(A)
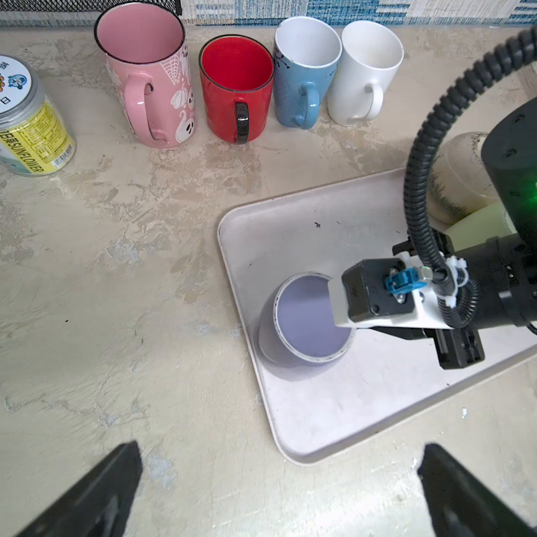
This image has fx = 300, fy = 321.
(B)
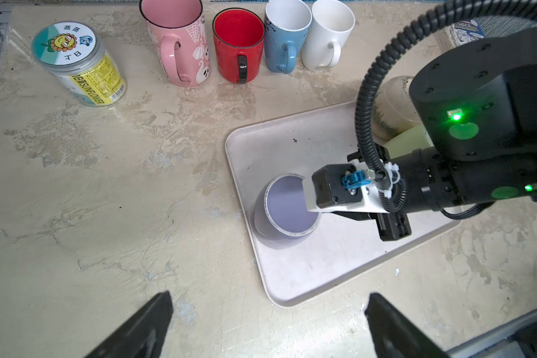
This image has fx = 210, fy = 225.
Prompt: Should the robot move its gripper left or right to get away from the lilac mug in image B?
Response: right

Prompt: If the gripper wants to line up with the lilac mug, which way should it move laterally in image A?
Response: left

